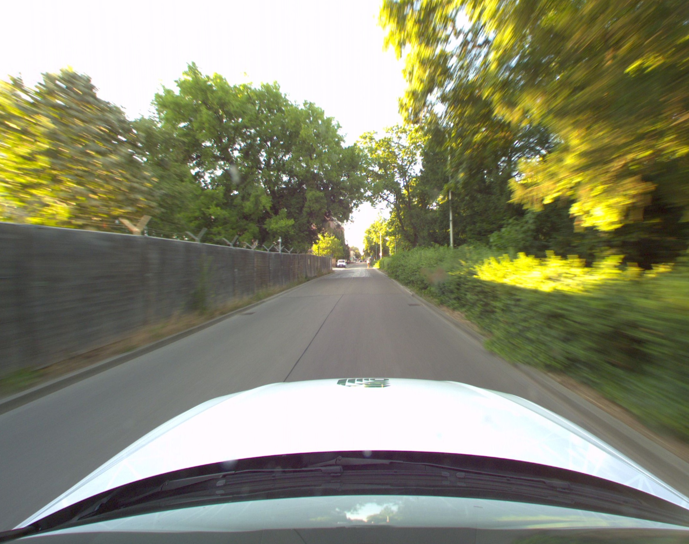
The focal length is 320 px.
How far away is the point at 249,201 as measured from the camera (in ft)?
81.7

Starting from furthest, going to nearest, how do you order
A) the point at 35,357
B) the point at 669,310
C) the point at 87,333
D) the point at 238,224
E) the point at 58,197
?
1. the point at 238,224
2. the point at 58,197
3. the point at 87,333
4. the point at 35,357
5. the point at 669,310

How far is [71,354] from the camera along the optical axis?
534 cm

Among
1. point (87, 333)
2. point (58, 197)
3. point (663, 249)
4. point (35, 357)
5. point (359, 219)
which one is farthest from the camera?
point (359, 219)

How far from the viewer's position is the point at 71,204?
8755 mm

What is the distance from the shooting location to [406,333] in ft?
22.0

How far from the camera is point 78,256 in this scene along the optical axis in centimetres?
550

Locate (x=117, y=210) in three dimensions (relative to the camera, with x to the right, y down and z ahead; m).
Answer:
(-5.66, -1.55, 8.16)

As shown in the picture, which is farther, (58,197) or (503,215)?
(503,215)

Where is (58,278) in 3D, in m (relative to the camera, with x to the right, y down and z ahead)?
(-4.45, 0.09, 5.17)

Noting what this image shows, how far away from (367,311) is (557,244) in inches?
235

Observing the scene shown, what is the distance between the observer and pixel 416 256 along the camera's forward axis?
15873 mm

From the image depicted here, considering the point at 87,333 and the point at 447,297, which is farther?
the point at 447,297

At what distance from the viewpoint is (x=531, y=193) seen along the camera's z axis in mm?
5152

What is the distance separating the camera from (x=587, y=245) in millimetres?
7670

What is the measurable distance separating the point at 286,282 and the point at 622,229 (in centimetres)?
1664

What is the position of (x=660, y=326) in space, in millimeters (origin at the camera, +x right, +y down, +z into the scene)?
(2583, 440, 2479)

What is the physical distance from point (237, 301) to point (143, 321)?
4.62 m

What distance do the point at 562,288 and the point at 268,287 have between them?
1349 cm

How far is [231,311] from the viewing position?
10.9 m

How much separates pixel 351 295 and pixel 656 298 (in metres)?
12.1

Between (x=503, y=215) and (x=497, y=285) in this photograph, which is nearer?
(x=497, y=285)

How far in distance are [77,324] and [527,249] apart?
11609 millimetres
